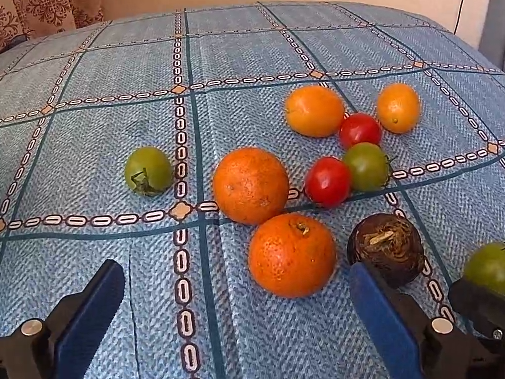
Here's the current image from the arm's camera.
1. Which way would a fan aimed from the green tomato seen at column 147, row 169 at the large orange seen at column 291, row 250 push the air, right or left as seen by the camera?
right
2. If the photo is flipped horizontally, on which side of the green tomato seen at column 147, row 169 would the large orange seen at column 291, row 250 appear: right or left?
left
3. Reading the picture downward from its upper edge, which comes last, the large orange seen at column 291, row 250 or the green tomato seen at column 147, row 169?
the large orange
